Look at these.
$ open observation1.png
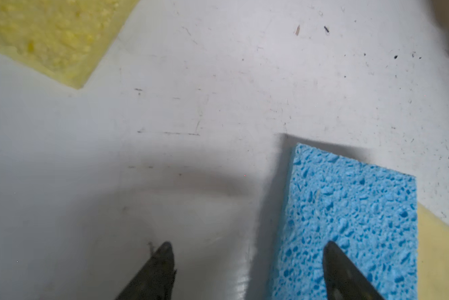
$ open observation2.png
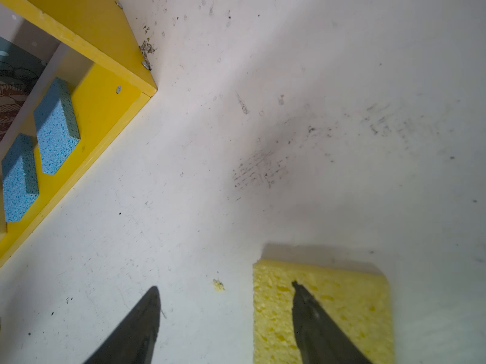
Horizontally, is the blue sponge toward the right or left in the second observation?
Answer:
left
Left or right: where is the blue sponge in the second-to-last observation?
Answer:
right
